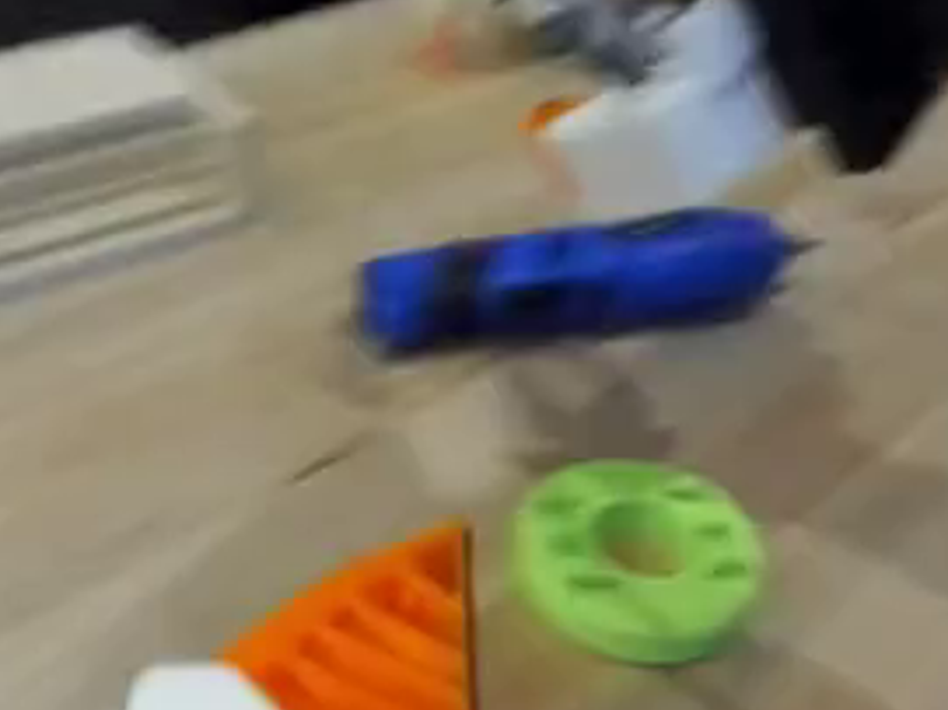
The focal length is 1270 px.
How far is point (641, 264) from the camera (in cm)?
54.7
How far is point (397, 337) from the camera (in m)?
0.531
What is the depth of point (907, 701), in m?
0.443
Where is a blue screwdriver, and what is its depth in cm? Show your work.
Pixel: (680, 267)
Endpoints: (361, 309), (794, 253)
Apparent span = √((794 - 361)² + (309 - 253)²) = 437 px
Real span ≈ 20.0 cm
Distance = focal length · real span / apparent span = 1270 · 20.0 / 437 = 58.1 cm
